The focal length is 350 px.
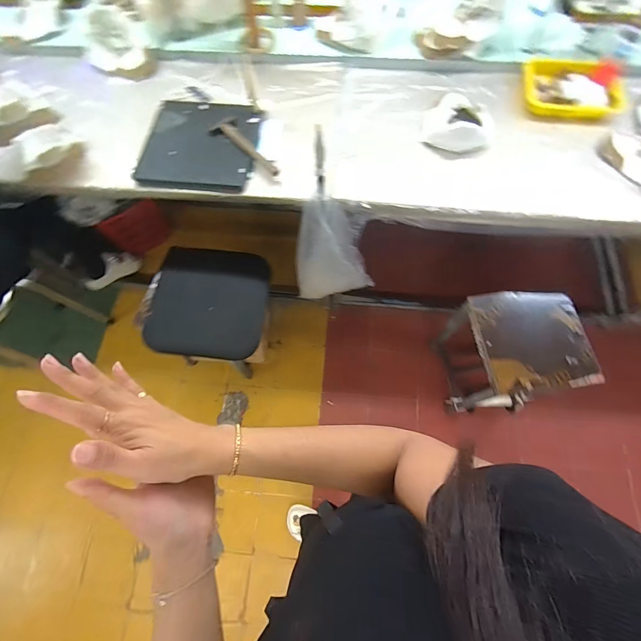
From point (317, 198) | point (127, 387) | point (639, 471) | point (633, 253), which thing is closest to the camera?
point (127, 387)

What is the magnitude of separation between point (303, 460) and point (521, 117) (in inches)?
46.69

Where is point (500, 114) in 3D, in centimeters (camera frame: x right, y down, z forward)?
(54.6, -62.4, 104.9)

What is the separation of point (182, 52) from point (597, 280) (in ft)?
5.838

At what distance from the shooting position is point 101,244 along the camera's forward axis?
4.925 ft

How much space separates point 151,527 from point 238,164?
877 mm

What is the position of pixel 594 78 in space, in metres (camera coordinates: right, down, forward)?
(0.783, -0.689, 0.989)

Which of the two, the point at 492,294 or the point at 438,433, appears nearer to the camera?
the point at 492,294

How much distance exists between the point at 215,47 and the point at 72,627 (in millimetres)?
2036

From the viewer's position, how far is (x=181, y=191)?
3.084 feet

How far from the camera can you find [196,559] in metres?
0.313

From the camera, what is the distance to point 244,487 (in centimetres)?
133.2

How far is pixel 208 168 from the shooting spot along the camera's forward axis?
3.046ft

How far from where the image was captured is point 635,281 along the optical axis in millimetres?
1456

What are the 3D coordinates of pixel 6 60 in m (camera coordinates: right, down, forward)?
(-1.022, -0.847, 1.130)

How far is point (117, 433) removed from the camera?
29.1 cm

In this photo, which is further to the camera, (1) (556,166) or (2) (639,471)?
(2) (639,471)

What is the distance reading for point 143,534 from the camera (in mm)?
282

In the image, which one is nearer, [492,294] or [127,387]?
[127,387]

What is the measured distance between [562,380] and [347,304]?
0.828m

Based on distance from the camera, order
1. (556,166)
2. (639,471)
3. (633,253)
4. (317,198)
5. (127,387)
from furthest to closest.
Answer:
1. (633,253)
2. (639,471)
3. (556,166)
4. (317,198)
5. (127,387)

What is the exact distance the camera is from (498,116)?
41.40 inches

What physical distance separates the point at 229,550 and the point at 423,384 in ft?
3.135
